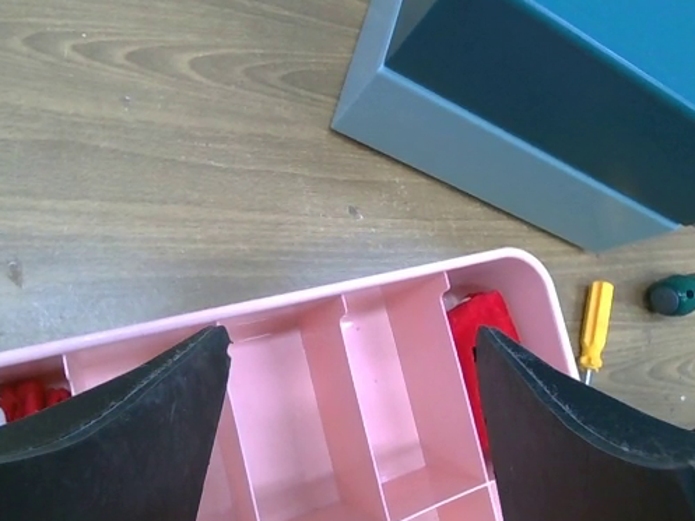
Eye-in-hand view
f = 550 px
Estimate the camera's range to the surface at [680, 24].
27.0 centimetres
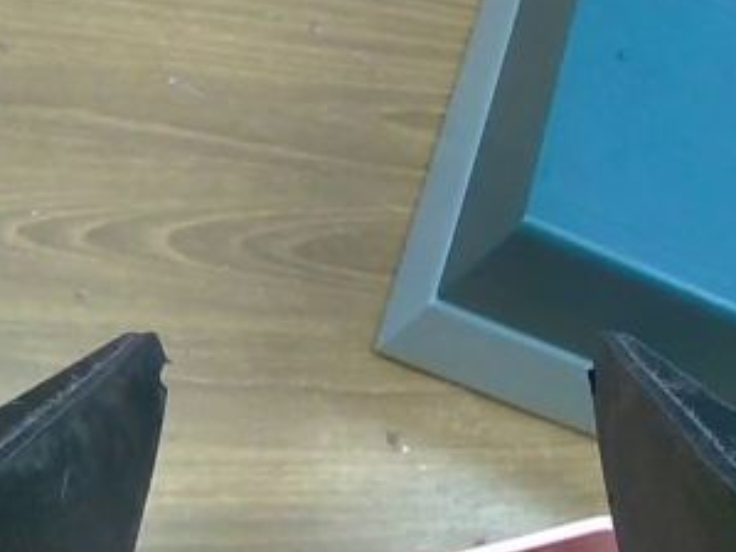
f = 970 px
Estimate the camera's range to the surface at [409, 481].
43.5 centimetres
